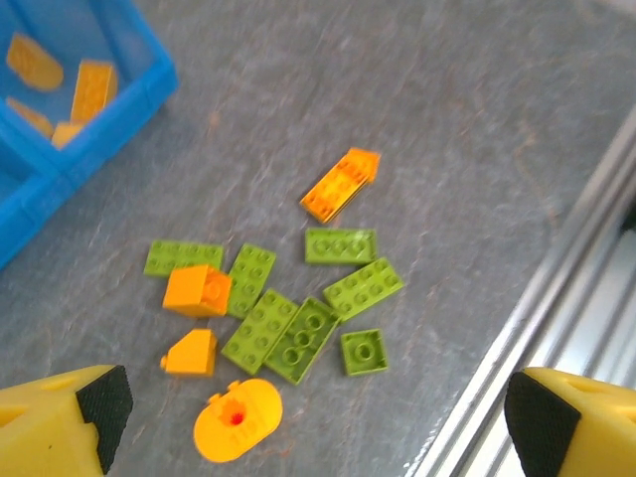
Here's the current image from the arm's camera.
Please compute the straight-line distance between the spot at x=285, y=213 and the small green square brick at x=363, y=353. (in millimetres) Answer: The distance is about 150 millimetres.
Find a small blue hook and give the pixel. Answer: I can't spot any small blue hook.
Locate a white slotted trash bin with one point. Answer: I can't tell, because I don't see any white slotted trash bin.
